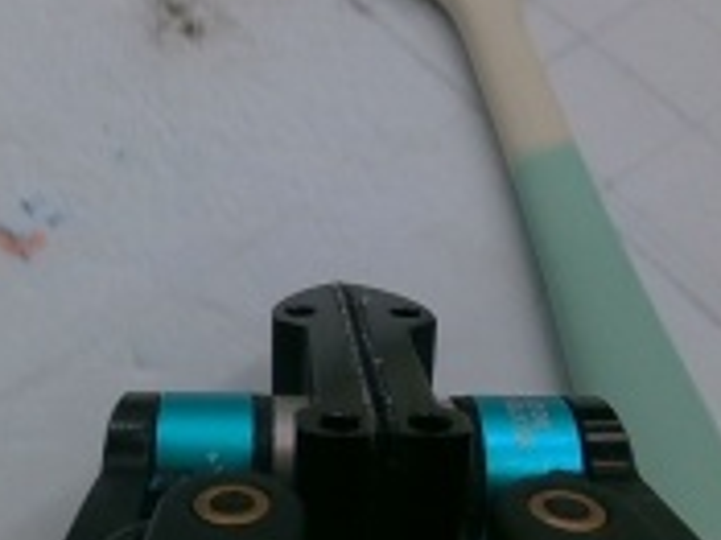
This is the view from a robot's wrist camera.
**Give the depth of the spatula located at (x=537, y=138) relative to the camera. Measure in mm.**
146 mm

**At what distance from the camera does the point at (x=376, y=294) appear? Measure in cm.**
10.1 cm

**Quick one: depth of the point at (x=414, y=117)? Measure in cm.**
14.7 cm

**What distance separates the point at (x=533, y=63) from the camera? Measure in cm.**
15.5 cm

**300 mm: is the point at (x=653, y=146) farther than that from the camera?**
No

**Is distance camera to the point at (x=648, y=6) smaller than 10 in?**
Yes

